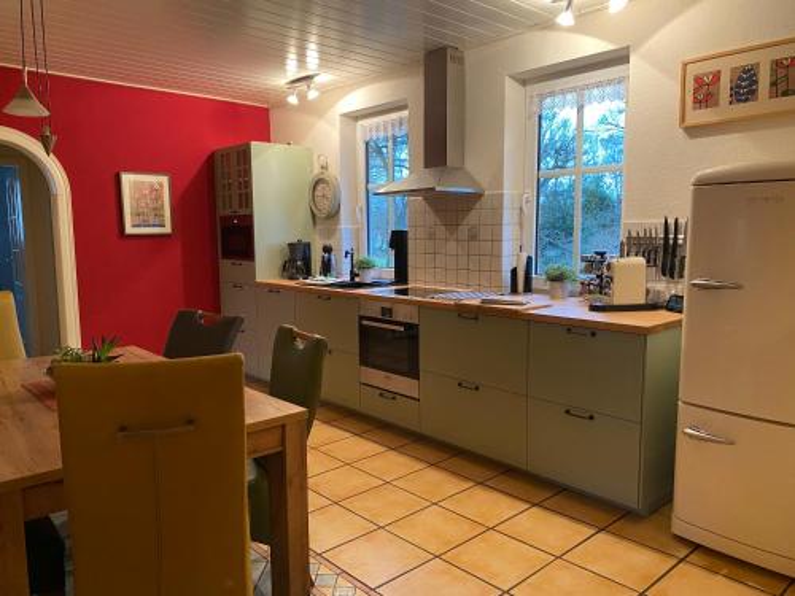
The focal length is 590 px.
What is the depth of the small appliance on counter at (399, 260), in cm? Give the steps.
Endpoints: (399, 229), (399, 284)
Real size ≈ 39.8 cm
Size in pixels = 284 − 229 = 55 px
Depth = focal length × real size / size in pixels = 590 × 39.8 / 55 = 426.9 cm
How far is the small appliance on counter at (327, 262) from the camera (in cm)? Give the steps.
Endpoints: (327, 243), (326, 276)
Real size ≈ 27.5 cm
Size in pixels = √((327 − 326)² + (276 − 243)²) = 33 px
Depth = focal length × real size / size in pixels = 590 × 27.5 / 33 = 491.7 cm
